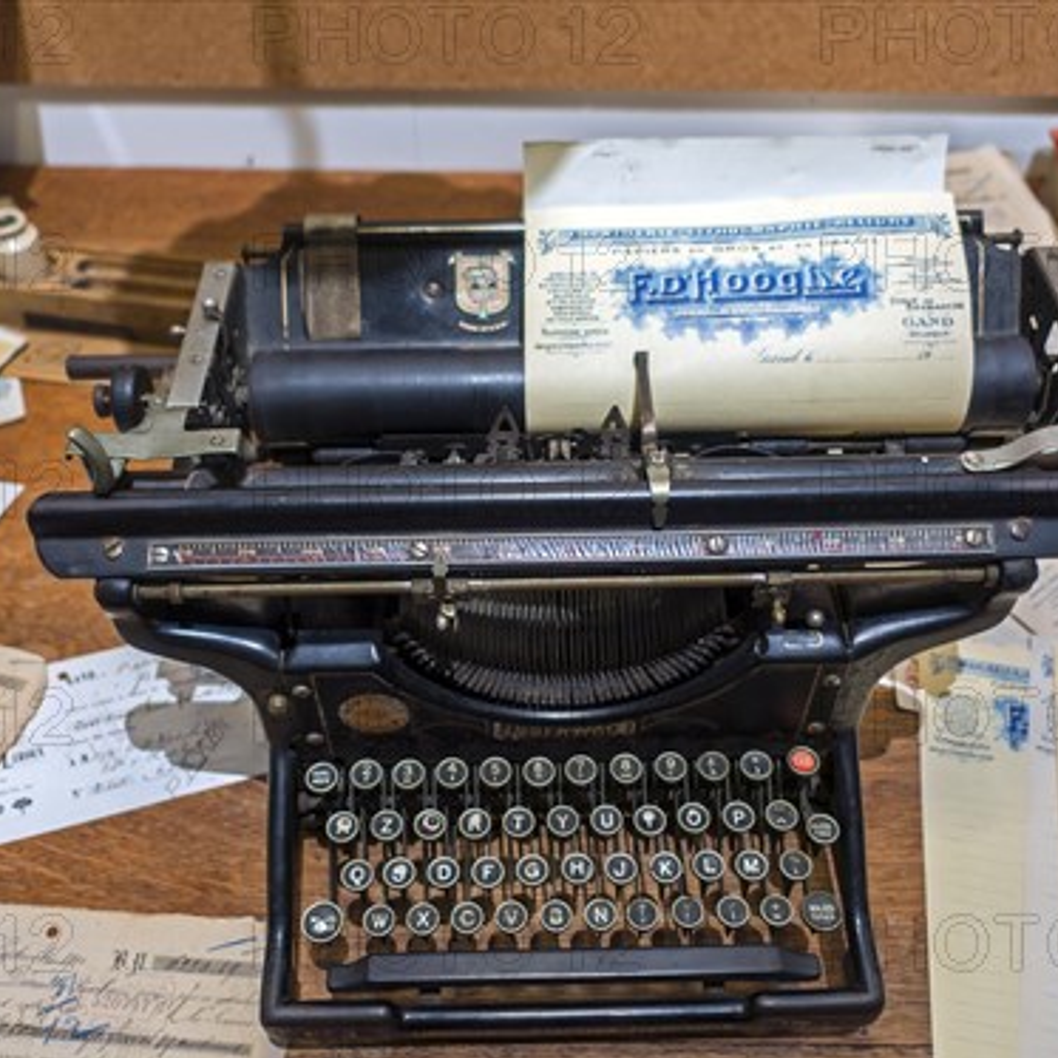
Q: Distance, the typewriter keyboard located at <565, 866> to the scattered document located at <100, 753>?
Options: 20.3 cm | 39.6 cm | 77.3 cm | 150.8 cm
A: 20.3 cm
Q: Work out how far the paper in typewriter located at <747, 287> is from the camera's viewpoint.
Options: 61.8 cm | 30.1 cm | 88.6 cm | 43.1 cm
A: 61.8 cm
Q: In this picture, how far from the camera is the typewriter keyboard located at <565, 866>?
Options: 36.9 cm | 63.5 cm
A: 63.5 cm
Q: Now find how far the paper in typewriter located at <747, 287> is from the vintage typewriter located at <560, 625>.
Options: 13.6 cm | 19.1 cm
A: 13.6 cm
Q: Which is nearest the camera out of the scattered document located at <100, 753> and the surface at <171, 219>?
Options: the scattered document located at <100, 753> | the surface at <171, 219>
A: the scattered document located at <100, 753>
Q: what is distance of the vintage typewriter located at <560, 625> to the camera
Options: 27.3 cm | 94.8 cm | 62.6 cm | 41.3 cm
A: 62.6 cm
